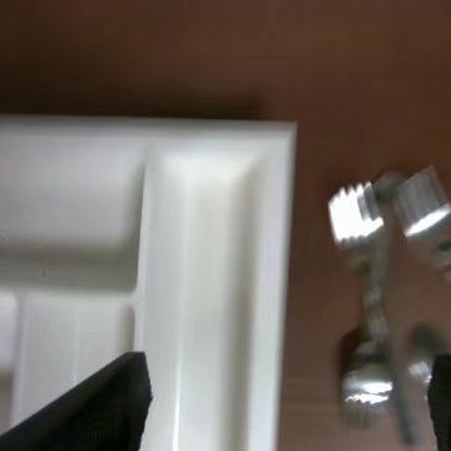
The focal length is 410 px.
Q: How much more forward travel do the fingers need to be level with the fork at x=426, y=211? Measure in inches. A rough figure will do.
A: About 8 in, forward only.
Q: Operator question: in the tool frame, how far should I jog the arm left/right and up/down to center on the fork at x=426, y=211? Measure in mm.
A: You'd move 105 mm to the right and 47 mm down.
